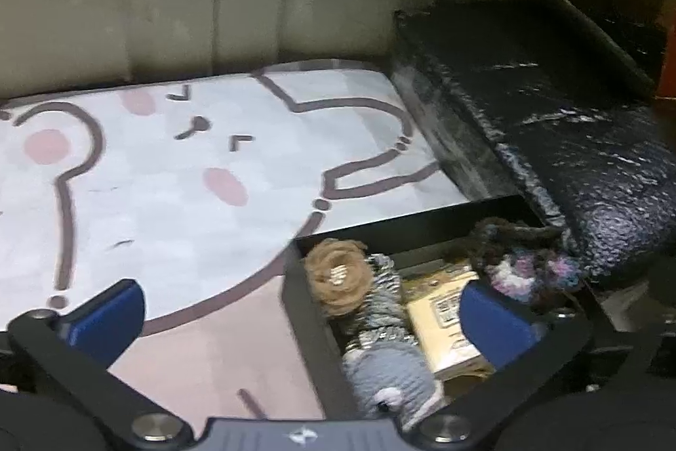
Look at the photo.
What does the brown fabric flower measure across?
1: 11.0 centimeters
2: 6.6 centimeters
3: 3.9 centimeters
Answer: 3
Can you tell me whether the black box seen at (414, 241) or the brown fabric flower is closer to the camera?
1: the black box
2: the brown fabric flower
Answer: 2
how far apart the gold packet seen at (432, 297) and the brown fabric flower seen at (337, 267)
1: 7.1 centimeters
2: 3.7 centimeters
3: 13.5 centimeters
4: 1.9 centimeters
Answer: 1
